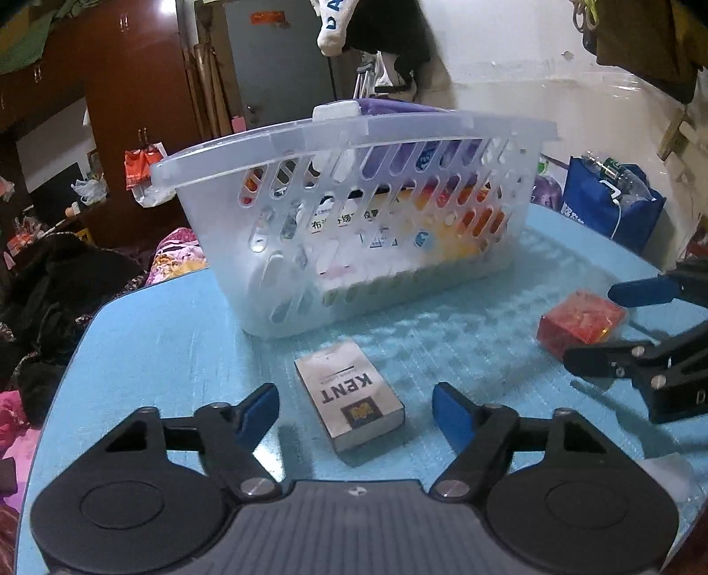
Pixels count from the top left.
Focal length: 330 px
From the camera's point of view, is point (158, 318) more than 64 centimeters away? nope
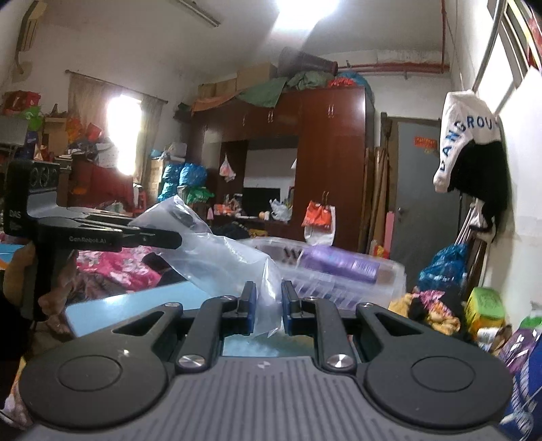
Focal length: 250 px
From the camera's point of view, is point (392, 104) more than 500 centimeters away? nope
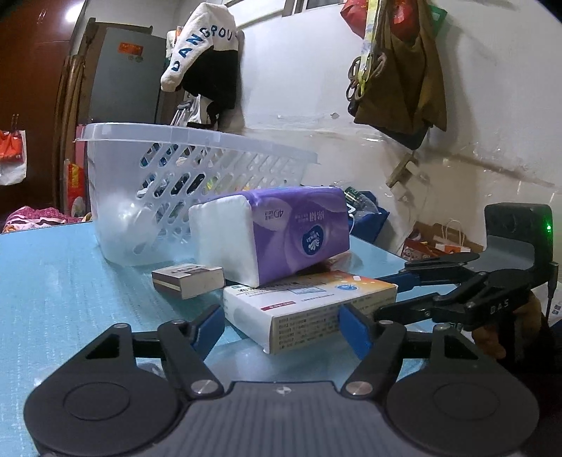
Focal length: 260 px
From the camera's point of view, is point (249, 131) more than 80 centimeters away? yep
